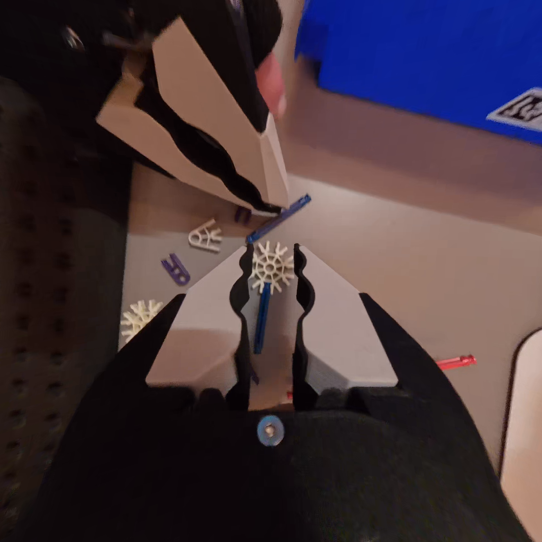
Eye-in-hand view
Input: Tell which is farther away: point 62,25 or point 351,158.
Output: Point 351,158.
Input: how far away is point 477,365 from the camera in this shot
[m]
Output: 0.181 m.
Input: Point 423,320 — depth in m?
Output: 0.179 m.
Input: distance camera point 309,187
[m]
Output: 0.173 m.
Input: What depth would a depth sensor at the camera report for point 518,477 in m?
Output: 0.182 m.
